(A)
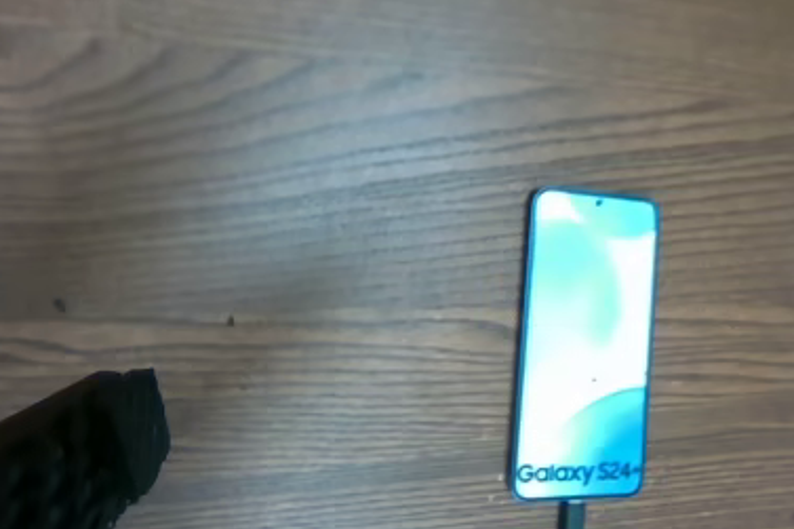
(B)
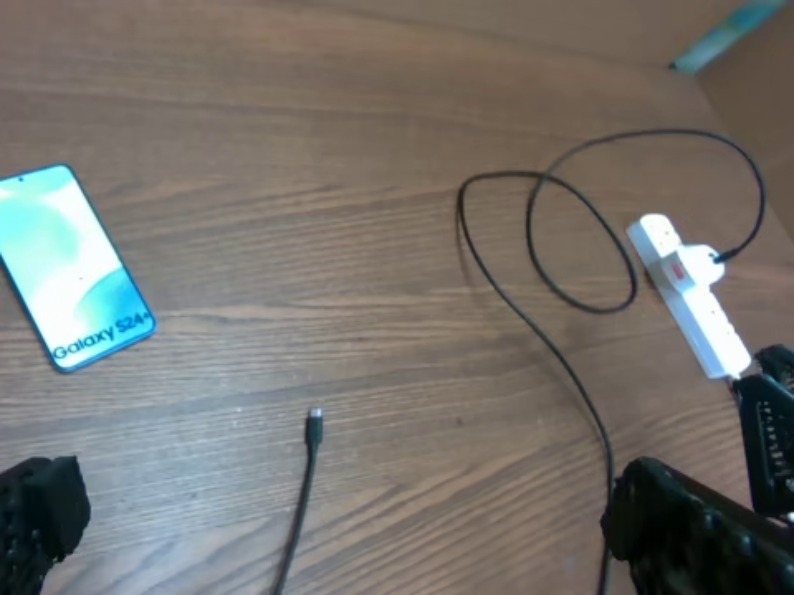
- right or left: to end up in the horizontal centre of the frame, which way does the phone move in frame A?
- Left
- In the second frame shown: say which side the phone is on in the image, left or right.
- Left
